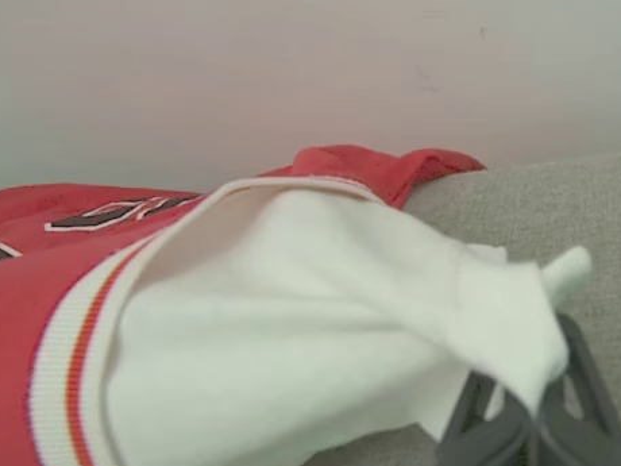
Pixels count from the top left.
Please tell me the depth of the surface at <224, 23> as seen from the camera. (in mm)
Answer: 374 mm or so.
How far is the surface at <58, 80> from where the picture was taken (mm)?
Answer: Maybe 431 mm.
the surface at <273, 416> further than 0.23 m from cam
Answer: No
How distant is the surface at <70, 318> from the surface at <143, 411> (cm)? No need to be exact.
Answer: Approximately 2 cm.
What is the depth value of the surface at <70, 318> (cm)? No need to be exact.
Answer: 14 cm or so.
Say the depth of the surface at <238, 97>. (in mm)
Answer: Its depth is about 408 mm.
